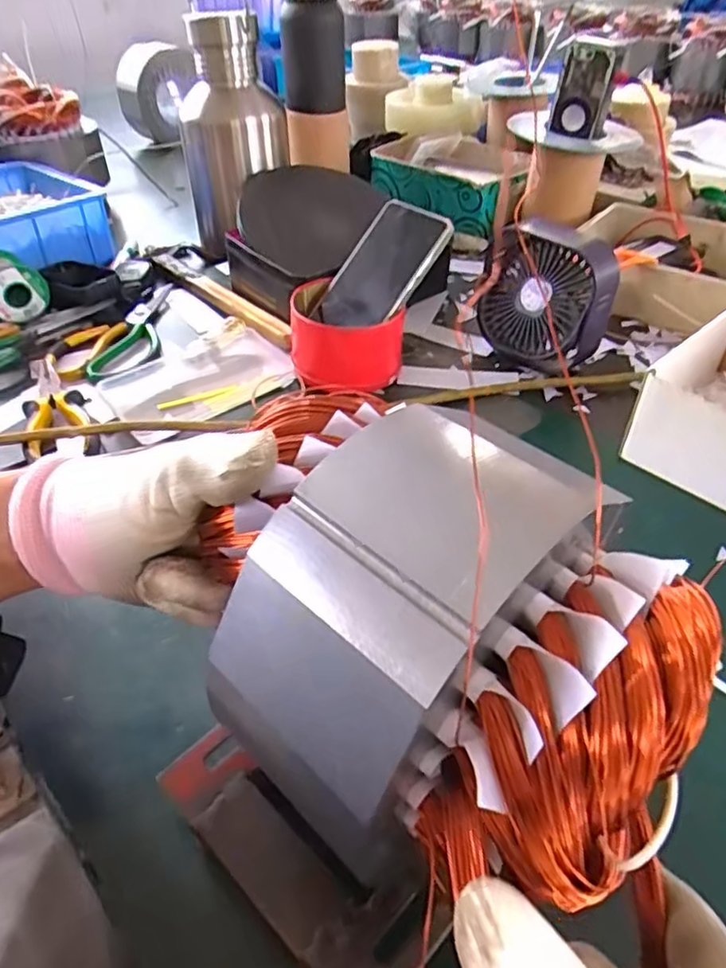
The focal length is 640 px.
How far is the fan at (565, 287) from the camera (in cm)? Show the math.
Edge pixels: (575, 229), (523, 367)
Actual size ≈ 13.4 cm
Apparent size = √((575 - 523)² + (367 - 229)²) = 147 px
Depth = focal length × actual size / apparent size = 640 × 13.4 / 147 = 58.3 cm
